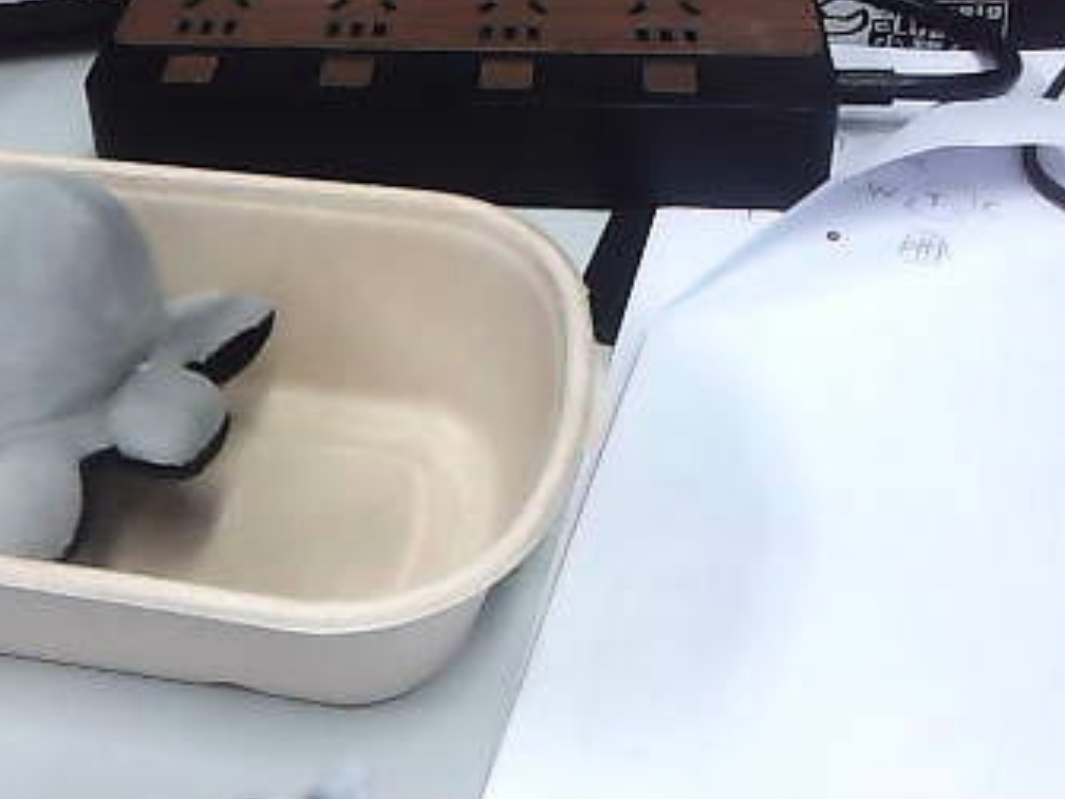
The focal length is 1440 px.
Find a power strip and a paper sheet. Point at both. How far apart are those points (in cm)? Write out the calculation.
Power strip: pixel (534, 87), depth ≈ 36.8 cm
Paper sheet: pixel (961, 686), depth ≈ 26.1 cm
Offset across the image ≈ 13.9 cm
Depth offset = 36.8 - 26.1 = 10.7 cm
Straight-line distance = √(offset across the image² + depth offset²) = √(13.9² + 10.7²) = 17.5 cm
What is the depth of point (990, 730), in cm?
25.4
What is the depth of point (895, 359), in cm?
32.8
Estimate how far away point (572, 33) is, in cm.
38.8
